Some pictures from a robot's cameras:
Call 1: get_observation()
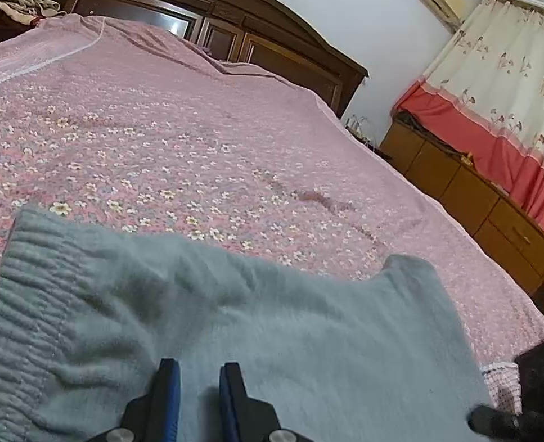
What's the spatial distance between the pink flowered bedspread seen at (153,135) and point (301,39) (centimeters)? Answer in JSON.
{"value_cm": 205.6}

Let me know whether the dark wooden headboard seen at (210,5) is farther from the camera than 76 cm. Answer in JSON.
{"value": true}

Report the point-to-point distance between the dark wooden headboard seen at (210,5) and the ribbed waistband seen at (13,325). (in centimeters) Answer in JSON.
{"value_cm": 213.8}

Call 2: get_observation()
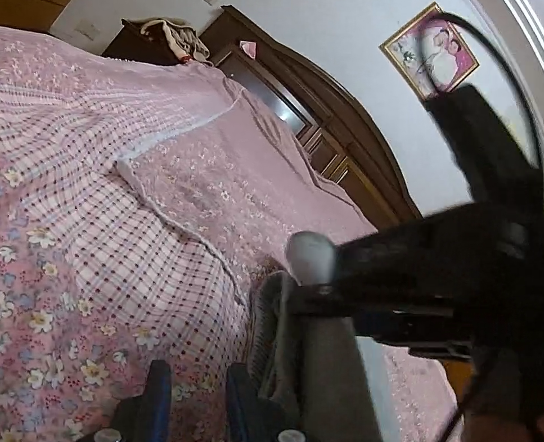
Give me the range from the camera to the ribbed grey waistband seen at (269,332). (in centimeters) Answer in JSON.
{"value_cm": 22.0}

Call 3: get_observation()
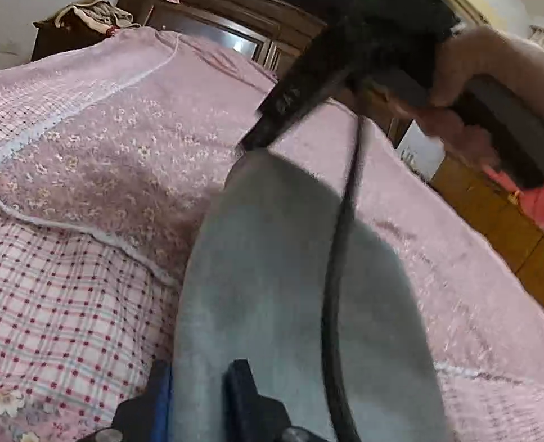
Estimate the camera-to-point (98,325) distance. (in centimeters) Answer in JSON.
{"value_cm": 12.2}

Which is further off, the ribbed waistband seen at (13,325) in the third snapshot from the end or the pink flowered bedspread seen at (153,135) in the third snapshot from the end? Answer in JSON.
{"value": "pink flowered bedspread"}

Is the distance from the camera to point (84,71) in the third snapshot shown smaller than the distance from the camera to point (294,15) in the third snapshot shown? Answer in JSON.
{"value": true}

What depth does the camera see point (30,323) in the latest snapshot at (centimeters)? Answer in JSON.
{"value_cm": 11.0}

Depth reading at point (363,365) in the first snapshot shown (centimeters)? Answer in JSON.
{"value_cm": 16.6}

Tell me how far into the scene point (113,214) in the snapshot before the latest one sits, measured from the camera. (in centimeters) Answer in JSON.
{"value_cm": 18.4}

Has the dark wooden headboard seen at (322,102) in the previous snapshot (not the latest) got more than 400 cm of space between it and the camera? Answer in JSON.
{"value": false}

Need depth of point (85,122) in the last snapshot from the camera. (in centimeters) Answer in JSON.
{"value_cm": 27.9}

